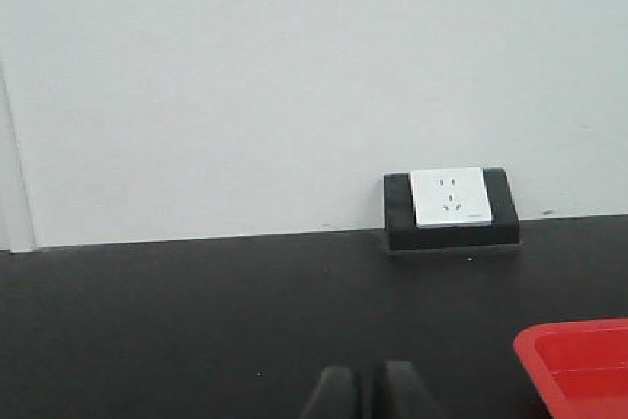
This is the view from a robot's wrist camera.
How wide does the hand have to open to take the socket at [451, 198] in cm? Tell me briefly.
Around 8.6 cm across.
What's the depth to the socket at [451, 198] in cm? Answer in a sentence.
The socket at [451, 198] sits about 81.9 cm away.
